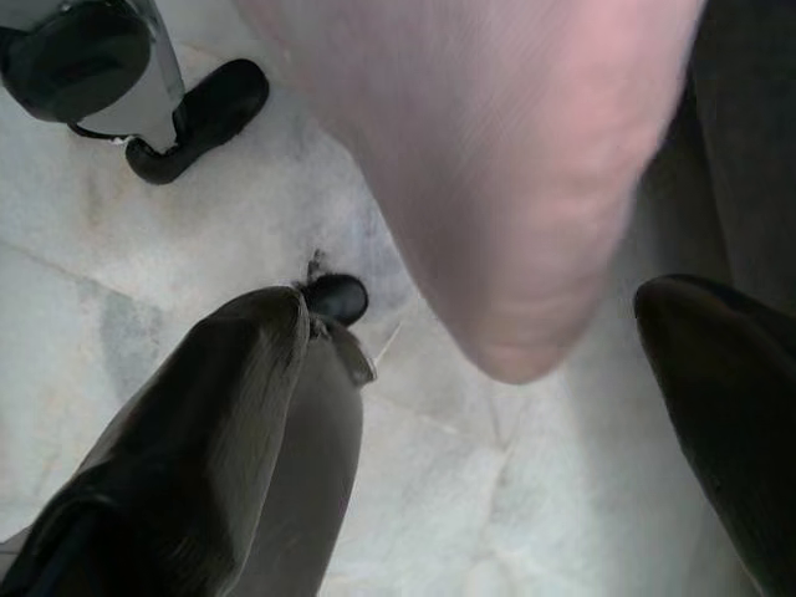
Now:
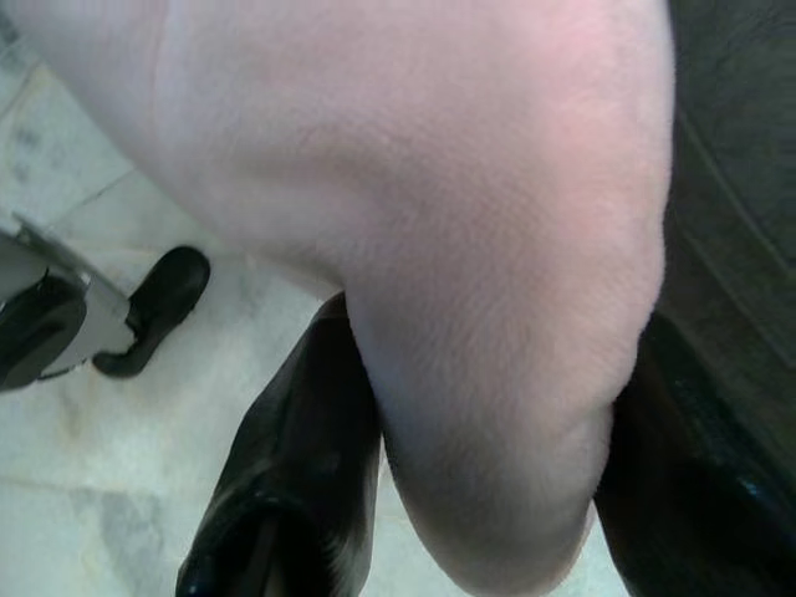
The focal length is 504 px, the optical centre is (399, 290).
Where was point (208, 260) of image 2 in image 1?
[268, 83]
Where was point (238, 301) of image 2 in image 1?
[288, 138]
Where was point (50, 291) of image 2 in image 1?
[116, 22]
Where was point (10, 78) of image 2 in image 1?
out of view
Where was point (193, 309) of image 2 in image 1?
[240, 132]
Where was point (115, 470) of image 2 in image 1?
[125, 272]
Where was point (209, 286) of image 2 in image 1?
[263, 112]
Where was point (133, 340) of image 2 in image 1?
[174, 143]
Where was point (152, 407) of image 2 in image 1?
[175, 221]
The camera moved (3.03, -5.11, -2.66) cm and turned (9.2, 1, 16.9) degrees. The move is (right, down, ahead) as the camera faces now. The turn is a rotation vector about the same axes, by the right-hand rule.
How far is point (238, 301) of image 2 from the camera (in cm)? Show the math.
Match in image 1: (288, 138)
Lens distortion: small
Without the rotation = (288, 138) rotated by (-9.2, -1, -16.9) degrees = (255, 260)
Disparity in y = 260 − 301 = -41 px
Pixels from centre = 260 − 290 = -30 px
Depth = (focal length × move down − pixels from centre × move ahead) / disparity = (504 × (-5.11) − (-30) × (-2.66)) / (-41) = (-2575.44 − 79.8) / (-41) = -2655.24 / (-41) = 64.8 cm
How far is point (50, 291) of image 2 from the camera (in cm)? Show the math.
Match in image 1: (116, 22)
Lens distortion: small
Without the rotation = (116, 22) rotated by (-9.2, -1, -16.9) degrees = (69, 203)
Disparity in y = 203 − 291 = -88 px
Pixels from centre = 203 − 290 = -87 px
Depth = (focal length × move down − pixels from centre × move ahead) / disparity = (504 × (-5.11) − (-87) × (-2.66)) / (-88) = (-2575.44 − 231.42) / (-88) = -2806.86 / (-88) = 31.9 cm
